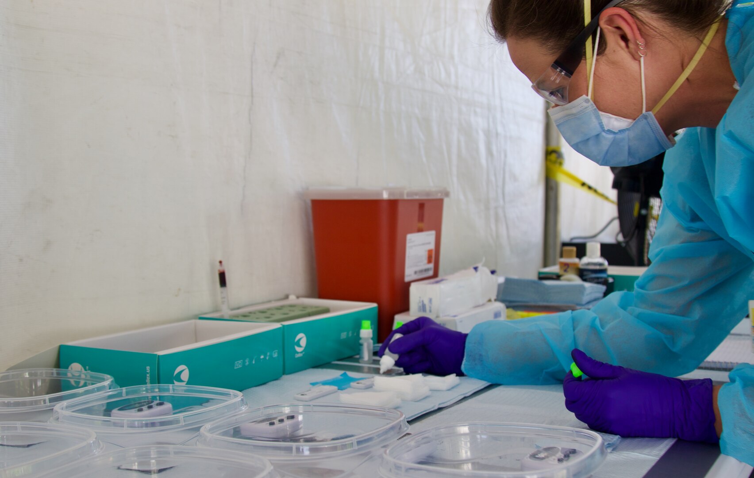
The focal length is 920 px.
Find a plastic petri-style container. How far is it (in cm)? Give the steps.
Pixel: (167, 465)
Edge pixels: (40, 476), (271, 465)
Size in the image = √((271 − 40)² + (476 − 465)²) = 231 px
True size ≈ 17.7 cm
Distance = focal length × true size / size in the image = 920 × 17.7 / 231 = 70.5 cm
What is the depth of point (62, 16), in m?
0.97
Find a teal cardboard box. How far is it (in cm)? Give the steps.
Pixel: (184, 354)
Edge pixels: (60, 357), (282, 353)
Size in the image = √((282 − 60)² + (357 − 353)²) = 222 px
True size ≈ 23.4 cm
Distance = focal length × true size / size in the image = 920 × 23.4 / 222 = 97.0 cm
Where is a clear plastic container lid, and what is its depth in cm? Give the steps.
Pixel: (306, 431)
Edge pixels: (199, 437), (407, 425)
Size in the image = √((407 − 199)² + (437 − 425)²) = 208 px
True size ≈ 17.4 cm
Distance = focal length × true size / size in the image = 920 × 17.4 / 208 = 77.0 cm
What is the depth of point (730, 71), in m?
0.85
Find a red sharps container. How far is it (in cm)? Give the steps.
Pixel: (375, 244)
Edge pixels: (317, 281), (448, 194)
Size in the image = √((448 − 317)² + (281 − 194)²) = 157 px
True size ≈ 22.0 cm
Distance = focal length × true size / size in the image = 920 × 22.0 / 157 = 128.9 cm
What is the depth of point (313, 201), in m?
1.31
